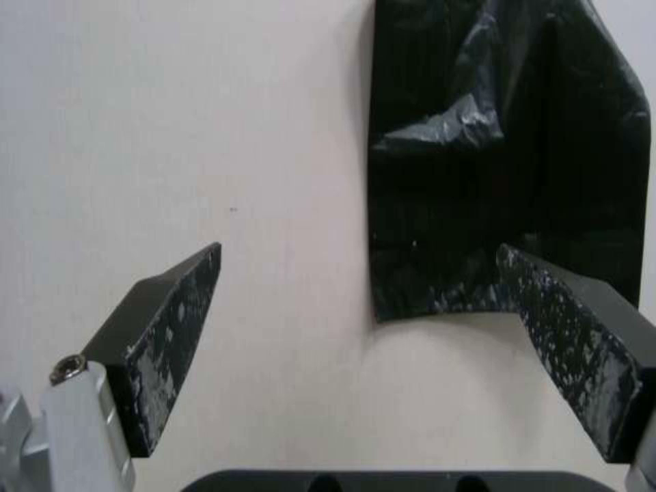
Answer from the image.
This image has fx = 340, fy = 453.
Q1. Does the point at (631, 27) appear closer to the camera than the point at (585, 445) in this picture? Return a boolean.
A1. true

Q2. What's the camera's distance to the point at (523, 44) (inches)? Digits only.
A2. 14.1

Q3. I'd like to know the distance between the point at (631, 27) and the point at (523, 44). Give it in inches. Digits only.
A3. 6.5

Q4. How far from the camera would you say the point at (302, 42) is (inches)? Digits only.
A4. 14.5

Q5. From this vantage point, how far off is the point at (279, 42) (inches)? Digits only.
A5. 14.4

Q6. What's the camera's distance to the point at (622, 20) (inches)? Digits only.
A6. 15.7

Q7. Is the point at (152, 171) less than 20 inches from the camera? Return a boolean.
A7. true

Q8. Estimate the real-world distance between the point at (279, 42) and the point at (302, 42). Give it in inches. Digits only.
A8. 1.0

